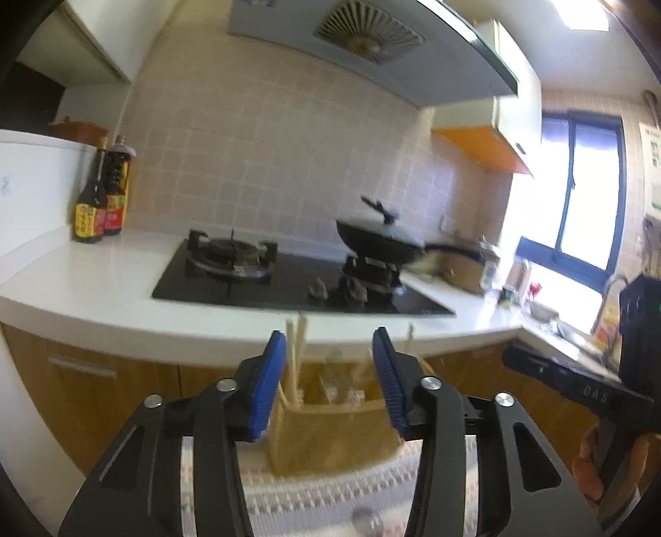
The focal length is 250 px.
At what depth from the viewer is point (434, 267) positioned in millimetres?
1268

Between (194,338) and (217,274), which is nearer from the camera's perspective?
(194,338)

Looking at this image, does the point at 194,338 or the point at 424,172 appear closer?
the point at 194,338

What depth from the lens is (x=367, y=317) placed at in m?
0.50

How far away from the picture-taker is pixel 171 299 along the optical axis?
342 millimetres

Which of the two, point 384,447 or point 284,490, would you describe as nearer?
point 284,490

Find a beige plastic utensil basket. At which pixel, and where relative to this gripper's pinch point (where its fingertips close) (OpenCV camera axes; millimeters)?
[331,430], offset (1, 115, 81)

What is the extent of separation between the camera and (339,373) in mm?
276

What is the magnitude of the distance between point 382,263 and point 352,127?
55.2 cm

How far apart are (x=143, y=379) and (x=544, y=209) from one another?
76.99 inches

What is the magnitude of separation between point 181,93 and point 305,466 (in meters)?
1.01

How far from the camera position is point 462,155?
1.13 m

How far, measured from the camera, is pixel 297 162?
0.84m

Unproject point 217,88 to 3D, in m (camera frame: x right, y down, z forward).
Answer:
(-0.381, -0.625, 0.623)

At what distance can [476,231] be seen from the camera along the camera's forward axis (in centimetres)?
133.4

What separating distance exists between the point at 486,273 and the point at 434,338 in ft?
2.43

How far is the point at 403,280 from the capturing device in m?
0.94

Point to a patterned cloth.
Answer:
(331, 500)

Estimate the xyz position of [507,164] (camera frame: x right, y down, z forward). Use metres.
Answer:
(0.921, -0.571, 1.001)
